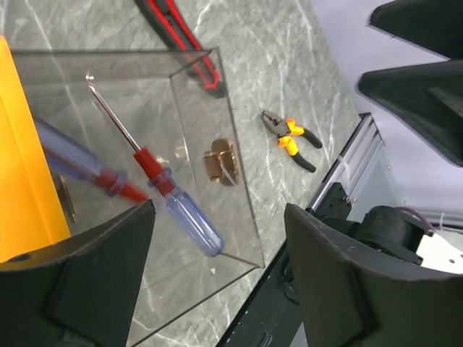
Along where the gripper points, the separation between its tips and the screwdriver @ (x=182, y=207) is 1.4 in.
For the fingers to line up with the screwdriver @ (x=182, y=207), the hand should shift 1.2 in to the left.
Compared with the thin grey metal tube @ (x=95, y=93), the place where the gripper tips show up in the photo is lower.
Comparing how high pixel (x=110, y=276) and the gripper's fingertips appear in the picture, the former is lower.
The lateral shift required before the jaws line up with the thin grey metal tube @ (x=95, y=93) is 4.9 in to the left.
